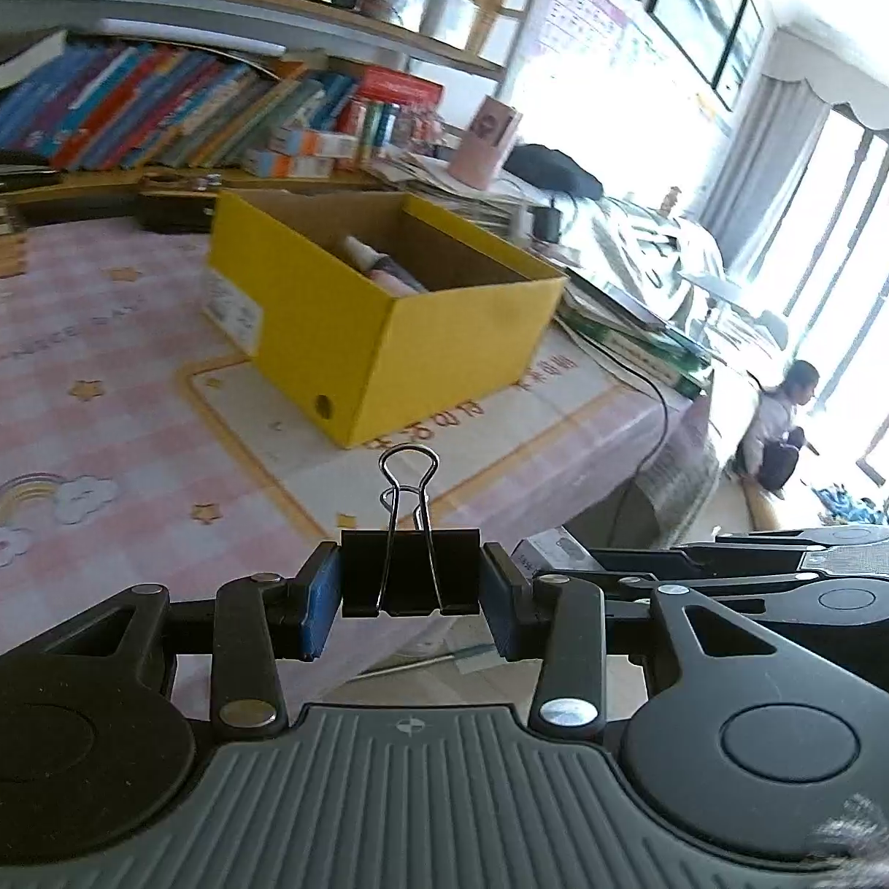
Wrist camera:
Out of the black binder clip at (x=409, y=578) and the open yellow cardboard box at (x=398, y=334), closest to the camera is the black binder clip.
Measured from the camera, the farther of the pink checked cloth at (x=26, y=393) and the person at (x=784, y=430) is the person.
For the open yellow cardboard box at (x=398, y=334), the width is 30.8 cm.
